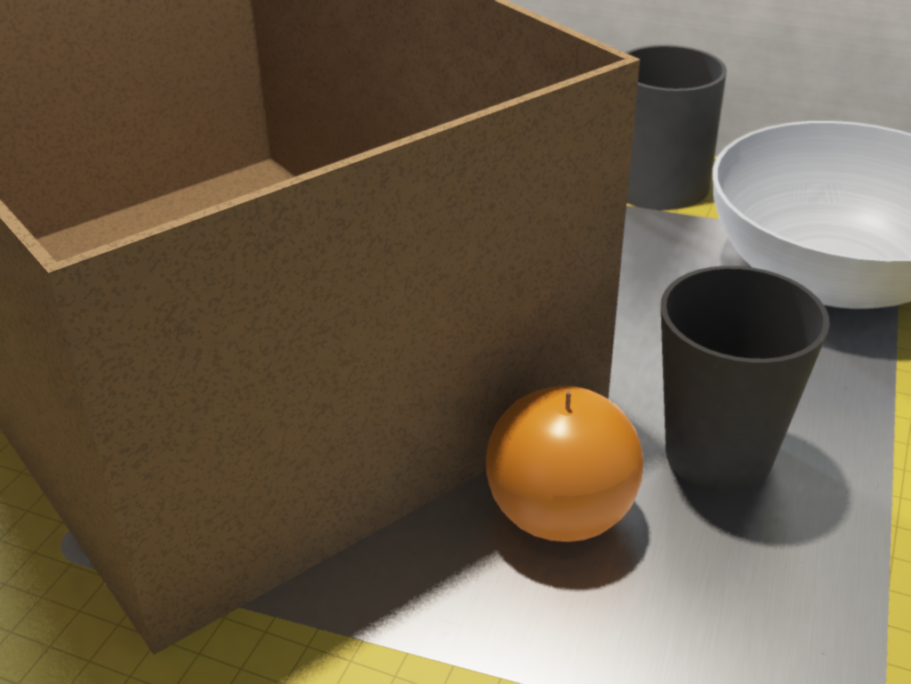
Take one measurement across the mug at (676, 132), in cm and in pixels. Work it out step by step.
Real size ≈ 12.6 cm
Edge pixels: (676, 45), (677, 208)
Apparent size = √((677 − 676)² + (208 − 45)²) = 163 px
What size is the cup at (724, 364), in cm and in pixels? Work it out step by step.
Real size ≈ 12.2 cm
Edge pixels: (679, 474), (763, 270)
Apparent size = √((763 − 679)² + (474 − 270)²) = 221 px
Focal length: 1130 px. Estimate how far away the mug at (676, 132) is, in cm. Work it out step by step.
Distance = focal length × real size ÷ apparent size = 1130 × 12.6 ÷ 163 = 87.3 cm
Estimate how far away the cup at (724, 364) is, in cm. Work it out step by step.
Distance = focal length × real size ÷ apparent size = 1130 × 12.2 ÷ 221 = 62.4 cm
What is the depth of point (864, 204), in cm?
83.1
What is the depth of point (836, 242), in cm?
82.0
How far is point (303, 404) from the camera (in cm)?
52.4
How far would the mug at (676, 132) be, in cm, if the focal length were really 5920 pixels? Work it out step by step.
Distance = focal length × real size ÷ apparent size = 5920 × 12.6 ÷ 163 = 457.6 cm
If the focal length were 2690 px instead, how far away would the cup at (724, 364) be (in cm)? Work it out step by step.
Distance = focal length × real size ÷ apparent size = 2690 × 12.2 ÷ 221 = 148.5 cm
